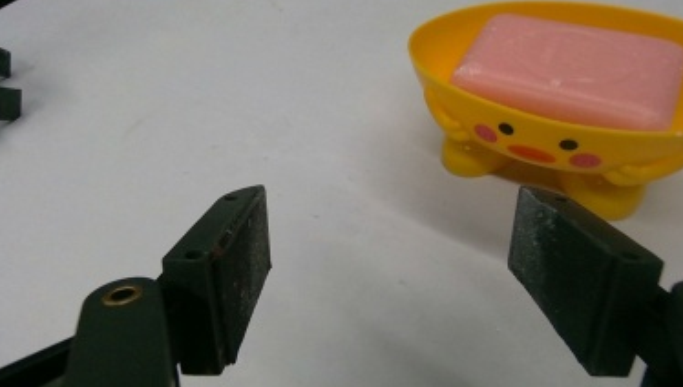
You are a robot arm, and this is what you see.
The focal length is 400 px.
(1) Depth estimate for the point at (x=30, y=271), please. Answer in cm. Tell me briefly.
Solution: Maybe 21.0 centimeters.
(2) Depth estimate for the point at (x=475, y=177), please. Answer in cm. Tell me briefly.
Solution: Maybe 18.9 centimeters.
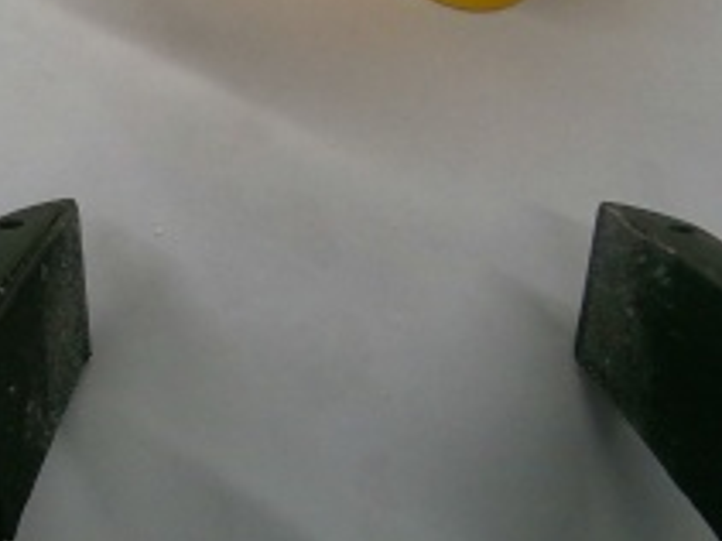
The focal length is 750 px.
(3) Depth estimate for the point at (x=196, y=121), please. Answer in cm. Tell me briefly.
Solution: Maybe 11.8 centimeters.
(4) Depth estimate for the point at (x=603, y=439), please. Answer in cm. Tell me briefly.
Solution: Maybe 10.5 centimeters.
